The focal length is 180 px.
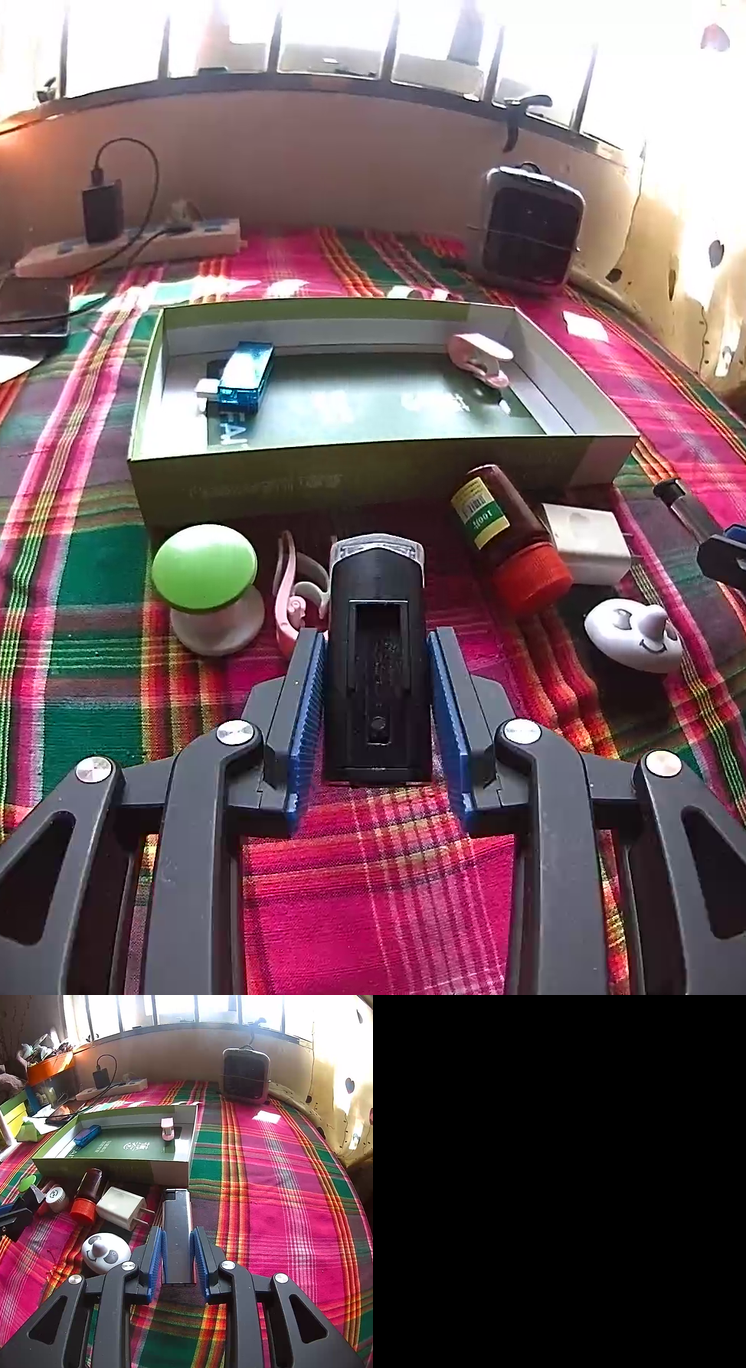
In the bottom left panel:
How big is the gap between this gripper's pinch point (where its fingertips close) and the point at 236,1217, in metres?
0.068

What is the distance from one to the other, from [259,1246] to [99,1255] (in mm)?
137

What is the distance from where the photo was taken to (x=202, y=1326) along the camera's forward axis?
9.7 centimetres

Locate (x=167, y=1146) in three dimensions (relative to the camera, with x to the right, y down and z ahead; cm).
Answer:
(-2.7, -5.0, 24.9)

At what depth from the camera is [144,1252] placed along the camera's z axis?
8.6cm

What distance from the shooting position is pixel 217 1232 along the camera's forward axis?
0.156 meters

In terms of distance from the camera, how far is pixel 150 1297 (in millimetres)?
62

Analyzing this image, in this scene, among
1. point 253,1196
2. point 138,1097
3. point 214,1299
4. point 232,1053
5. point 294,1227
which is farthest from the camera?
point 138,1097

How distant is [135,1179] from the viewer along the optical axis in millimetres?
195

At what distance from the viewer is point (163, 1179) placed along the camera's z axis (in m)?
0.190

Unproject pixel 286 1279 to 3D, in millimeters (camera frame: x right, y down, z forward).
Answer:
(46, 43, 61)

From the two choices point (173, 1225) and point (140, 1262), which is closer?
point (140, 1262)

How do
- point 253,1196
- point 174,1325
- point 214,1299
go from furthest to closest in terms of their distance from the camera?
point 253,1196 → point 174,1325 → point 214,1299

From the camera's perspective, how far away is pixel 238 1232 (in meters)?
0.154

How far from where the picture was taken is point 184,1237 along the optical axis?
115 millimetres

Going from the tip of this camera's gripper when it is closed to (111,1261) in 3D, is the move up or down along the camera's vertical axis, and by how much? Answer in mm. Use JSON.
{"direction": "down", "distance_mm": 22}

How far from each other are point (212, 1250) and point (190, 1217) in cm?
4.2

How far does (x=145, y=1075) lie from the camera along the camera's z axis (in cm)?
55.7

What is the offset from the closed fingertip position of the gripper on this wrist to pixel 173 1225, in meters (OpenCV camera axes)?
(-0.002, -0.010, -0.007)

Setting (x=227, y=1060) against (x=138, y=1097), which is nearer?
(x=227, y=1060)

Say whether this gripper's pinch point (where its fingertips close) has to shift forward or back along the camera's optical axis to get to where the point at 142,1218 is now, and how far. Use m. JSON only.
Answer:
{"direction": "forward", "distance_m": 0.040}

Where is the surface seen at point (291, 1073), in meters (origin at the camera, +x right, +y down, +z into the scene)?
(0.355, -0.360, 0.430)

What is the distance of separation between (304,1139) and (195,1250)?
299 mm

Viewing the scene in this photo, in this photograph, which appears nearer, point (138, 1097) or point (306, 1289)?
point (306, 1289)

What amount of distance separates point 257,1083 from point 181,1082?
0.934 ft

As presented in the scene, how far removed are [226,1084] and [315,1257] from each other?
1.275 feet

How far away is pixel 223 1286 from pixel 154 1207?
0.124 m
